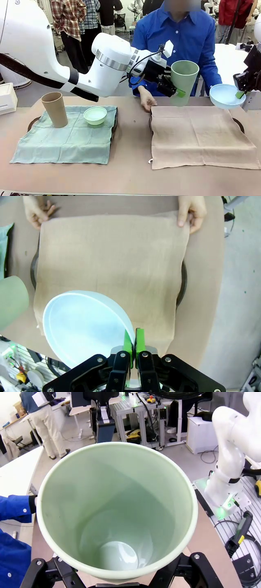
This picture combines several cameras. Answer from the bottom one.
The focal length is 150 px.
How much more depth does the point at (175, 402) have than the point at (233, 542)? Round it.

About 139 cm further away.

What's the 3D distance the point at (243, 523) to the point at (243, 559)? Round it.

That's roughly 14 cm.

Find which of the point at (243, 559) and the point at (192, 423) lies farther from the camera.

the point at (192, 423)

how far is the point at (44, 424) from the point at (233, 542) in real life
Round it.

~244 cm

